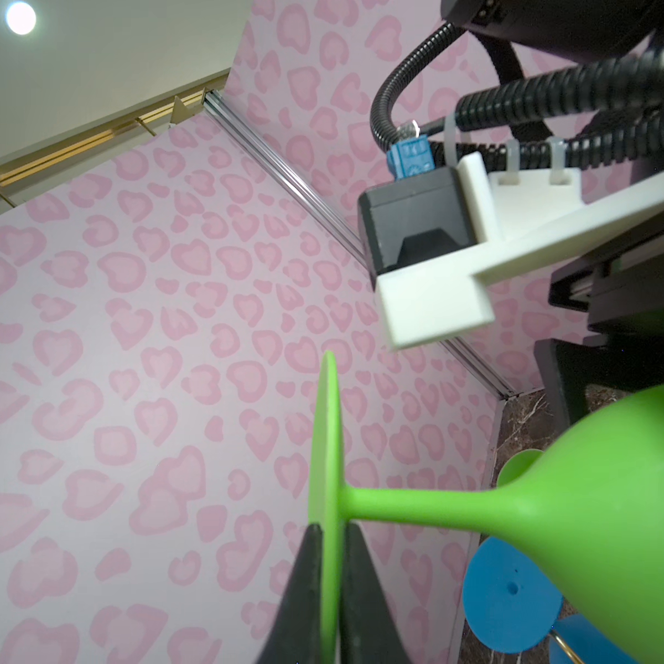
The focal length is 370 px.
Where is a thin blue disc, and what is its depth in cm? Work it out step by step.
Location: (511, 600)
Opposite edges: (466, 572), (549, 631)
Size in pixels = √((549 − 466)² + (631 − 572)²) = 102 px
Physical size ≈ 6.8 cm
Depth = focal length × physical size / size in pixels = 370 × 6.8 / 102 = 24.7 cm
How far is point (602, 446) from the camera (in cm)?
9.3
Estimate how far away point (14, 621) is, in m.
0.399
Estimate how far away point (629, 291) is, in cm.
10.9
